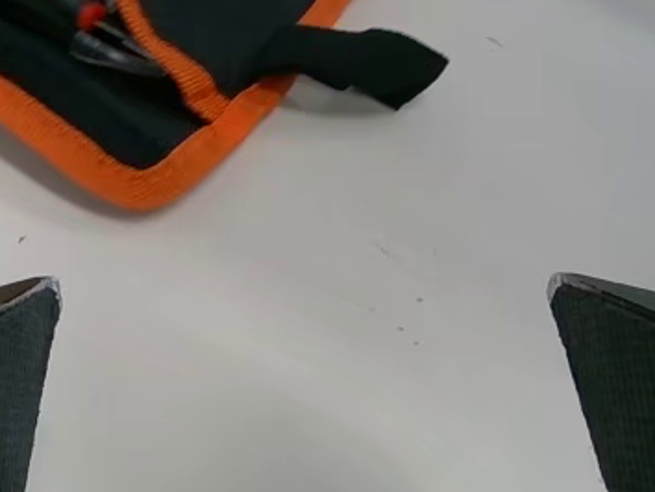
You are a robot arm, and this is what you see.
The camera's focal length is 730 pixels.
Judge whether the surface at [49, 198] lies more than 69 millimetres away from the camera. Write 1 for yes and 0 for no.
1

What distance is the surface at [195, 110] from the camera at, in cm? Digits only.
18.3

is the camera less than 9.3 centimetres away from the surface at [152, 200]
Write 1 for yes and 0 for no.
0

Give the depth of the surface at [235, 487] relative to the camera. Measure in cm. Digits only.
13.7

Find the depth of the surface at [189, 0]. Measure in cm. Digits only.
20.1

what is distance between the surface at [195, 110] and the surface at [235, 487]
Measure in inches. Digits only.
3.7

